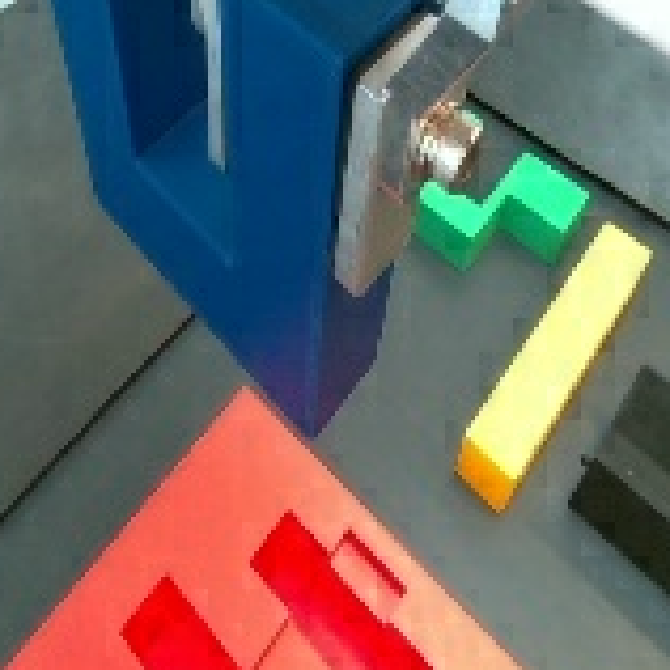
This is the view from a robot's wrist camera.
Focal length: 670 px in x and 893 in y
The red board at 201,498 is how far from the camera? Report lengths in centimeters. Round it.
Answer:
around 38 cm
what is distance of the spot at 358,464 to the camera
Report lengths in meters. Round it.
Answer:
around 0.46 m
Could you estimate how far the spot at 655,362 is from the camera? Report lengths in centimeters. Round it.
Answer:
around 52 cm
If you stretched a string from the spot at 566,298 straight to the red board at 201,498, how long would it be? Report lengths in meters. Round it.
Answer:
around 0.28 m
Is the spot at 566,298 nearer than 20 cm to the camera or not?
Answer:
no
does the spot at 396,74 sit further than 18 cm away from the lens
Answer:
no
